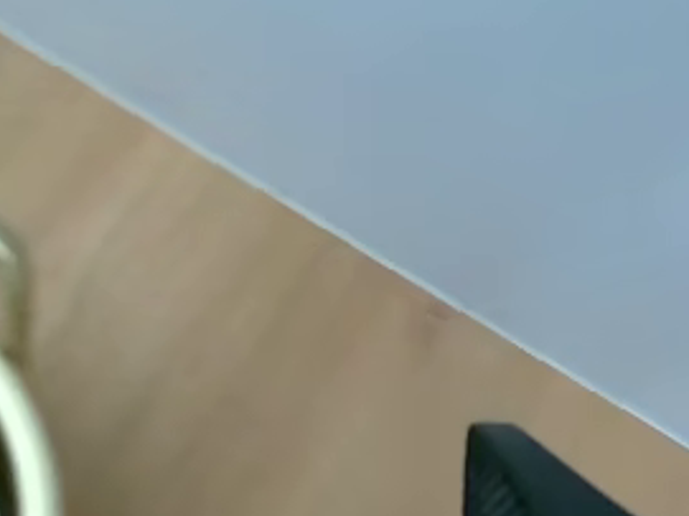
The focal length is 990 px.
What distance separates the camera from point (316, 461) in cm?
35.2

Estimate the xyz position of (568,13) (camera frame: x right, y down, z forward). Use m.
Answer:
(0.054, -0.059, 0.236)

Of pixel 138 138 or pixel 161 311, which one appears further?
pixel 138 138

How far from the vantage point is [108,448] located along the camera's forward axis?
1.125 feet

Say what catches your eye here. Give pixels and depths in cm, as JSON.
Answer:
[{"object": "pot", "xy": [24, 456], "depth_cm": 26.4}]

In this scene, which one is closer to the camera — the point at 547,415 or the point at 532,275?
the point at 532,275

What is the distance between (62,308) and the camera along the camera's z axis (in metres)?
0.360

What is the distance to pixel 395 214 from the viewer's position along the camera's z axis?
35.6cm

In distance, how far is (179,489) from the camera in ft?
1.119

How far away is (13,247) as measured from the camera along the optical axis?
0.361 m

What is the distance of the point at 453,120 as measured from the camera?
293mm

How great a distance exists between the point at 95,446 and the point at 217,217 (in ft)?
0.324

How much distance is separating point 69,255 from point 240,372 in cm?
7.9

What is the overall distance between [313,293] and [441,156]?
0.091 meters

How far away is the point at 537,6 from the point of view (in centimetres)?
23.9

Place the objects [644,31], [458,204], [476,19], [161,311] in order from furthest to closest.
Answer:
1. [161,311]
2. [458,204]
3. [476,19]
4. [644,31]

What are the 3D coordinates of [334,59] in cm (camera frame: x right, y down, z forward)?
(-0.3, -6.1, 30.1)

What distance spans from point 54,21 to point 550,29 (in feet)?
0.706
